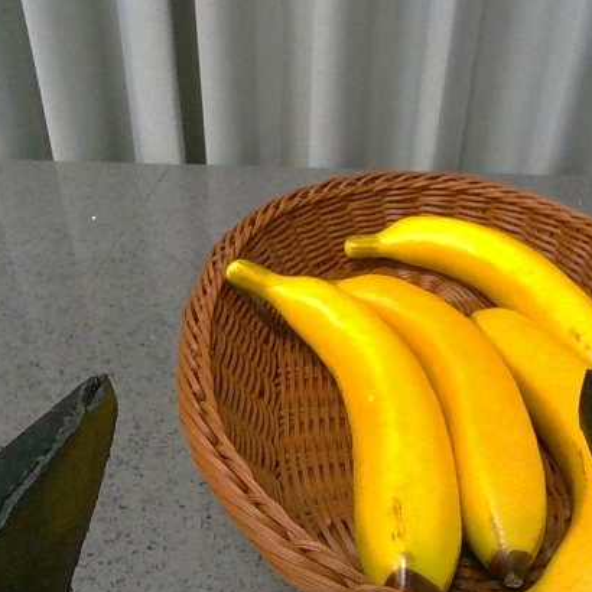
Looking at the image, how far left or right of the fingertips is the wicker basket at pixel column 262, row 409? Use mm.
Answer: I'd say 20 mm left.
lateral delta fingertips to the banana at pixel column 406, row 490
Use mm.
Answer: Estimate: 36 mm right.
Quick check: fingertips to the banana at pixel column 406, row 490, along the approach axis, how far? Use mm.
Answer: 63 mm forward.
Would the wicker basket remain out ahead of the end effector after it moves 200 mm forward?
Answer: no
